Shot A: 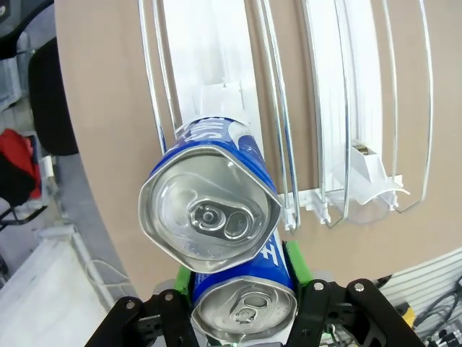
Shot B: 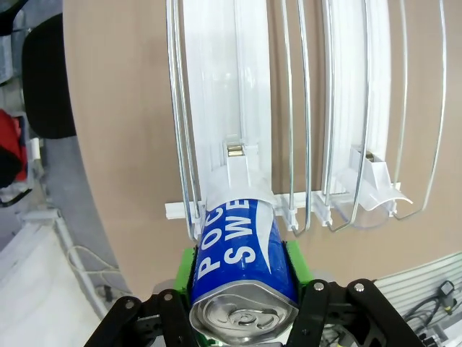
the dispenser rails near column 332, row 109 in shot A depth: 21.1 cm.
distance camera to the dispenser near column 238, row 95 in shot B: 20.0 cm.
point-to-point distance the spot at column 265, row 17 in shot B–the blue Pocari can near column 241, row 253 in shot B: 17.4 cm.
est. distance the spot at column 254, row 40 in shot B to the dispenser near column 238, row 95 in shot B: 4.7 cm.
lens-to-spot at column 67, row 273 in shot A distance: 124.5 cm.
